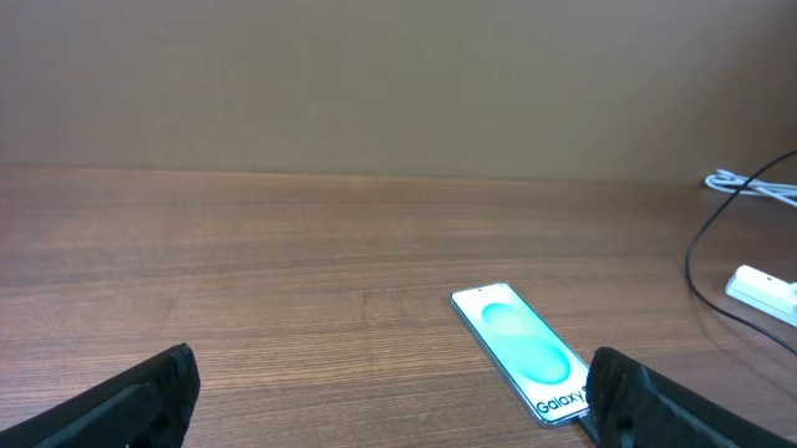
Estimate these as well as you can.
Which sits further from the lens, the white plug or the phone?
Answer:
The white plug.
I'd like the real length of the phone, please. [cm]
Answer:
Approximately 14.1 cm.
